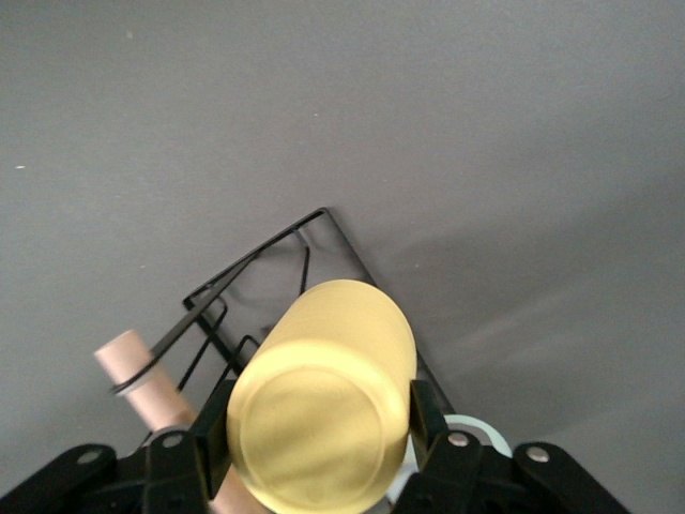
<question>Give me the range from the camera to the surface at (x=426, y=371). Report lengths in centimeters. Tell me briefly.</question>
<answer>Looks like 32.6cm.</answer>
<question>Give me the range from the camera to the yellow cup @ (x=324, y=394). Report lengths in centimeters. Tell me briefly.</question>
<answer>Looks like 12.5cm.</answer>
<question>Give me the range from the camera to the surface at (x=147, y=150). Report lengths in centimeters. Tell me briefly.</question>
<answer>Looks like 29.3cm.</answer>
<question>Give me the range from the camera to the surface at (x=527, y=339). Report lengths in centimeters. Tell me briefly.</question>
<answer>Looks like 32.1cm.</answer>
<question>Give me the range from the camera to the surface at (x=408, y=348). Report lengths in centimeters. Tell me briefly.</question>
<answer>Looks like 16.7cm.</answer>
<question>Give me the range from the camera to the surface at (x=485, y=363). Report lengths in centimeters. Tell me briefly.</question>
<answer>Looks like 32.6cm.</answer>
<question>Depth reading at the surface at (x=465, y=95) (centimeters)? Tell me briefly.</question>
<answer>Somewhere near 28.0cm.</answer>
